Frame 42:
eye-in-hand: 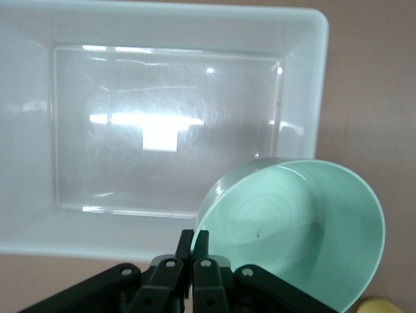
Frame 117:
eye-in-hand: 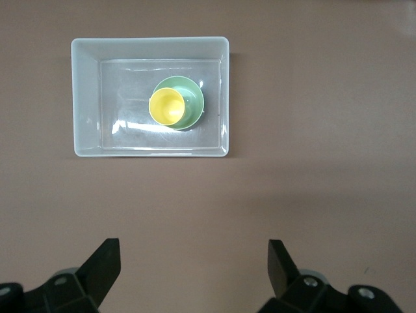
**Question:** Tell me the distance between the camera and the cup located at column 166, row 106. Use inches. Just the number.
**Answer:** 21.4

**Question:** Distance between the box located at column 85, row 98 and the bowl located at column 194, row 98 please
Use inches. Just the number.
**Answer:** 9.5

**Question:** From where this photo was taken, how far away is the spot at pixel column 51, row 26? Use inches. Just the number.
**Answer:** 23.7

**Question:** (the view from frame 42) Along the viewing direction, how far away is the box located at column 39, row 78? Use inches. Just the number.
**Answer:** 11.9

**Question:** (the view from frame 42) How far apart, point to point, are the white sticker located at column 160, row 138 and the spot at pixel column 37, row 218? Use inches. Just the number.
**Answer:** 7.2

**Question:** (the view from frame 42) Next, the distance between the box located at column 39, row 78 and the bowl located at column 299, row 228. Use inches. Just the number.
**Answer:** 13.1

